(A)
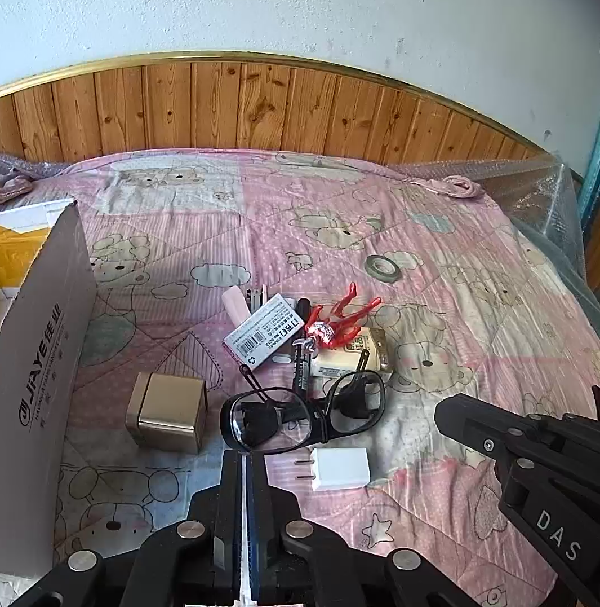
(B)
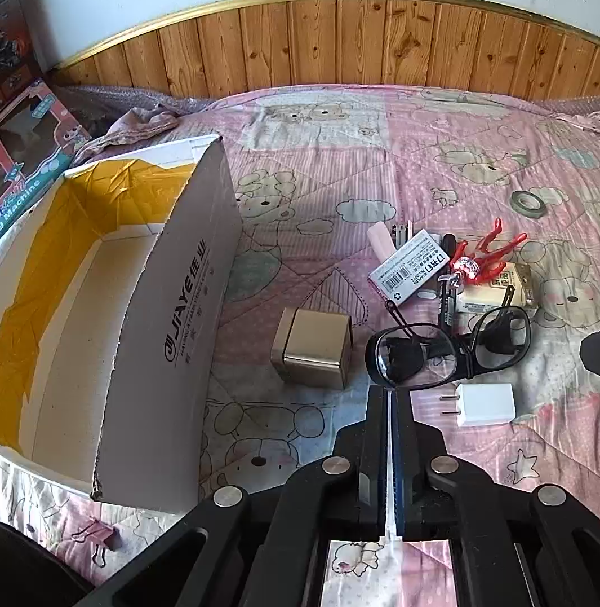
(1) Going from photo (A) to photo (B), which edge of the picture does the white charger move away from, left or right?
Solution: Left.
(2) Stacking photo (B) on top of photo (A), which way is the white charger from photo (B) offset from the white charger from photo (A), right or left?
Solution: Right.
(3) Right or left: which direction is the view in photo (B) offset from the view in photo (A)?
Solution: Left.
